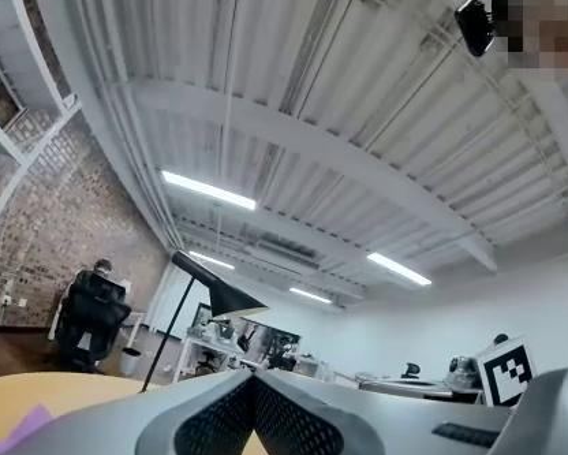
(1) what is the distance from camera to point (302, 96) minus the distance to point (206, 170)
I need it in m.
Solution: Approx. -1.18 m
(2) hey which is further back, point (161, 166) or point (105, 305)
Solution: Point (161, 166)
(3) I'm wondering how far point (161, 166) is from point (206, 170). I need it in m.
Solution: Approx. 0.86 m
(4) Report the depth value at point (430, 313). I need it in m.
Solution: Approx. 3.34 m
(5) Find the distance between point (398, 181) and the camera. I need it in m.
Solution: Approx. 2.10 m
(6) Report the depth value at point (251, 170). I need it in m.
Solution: Approx. 2.76 m
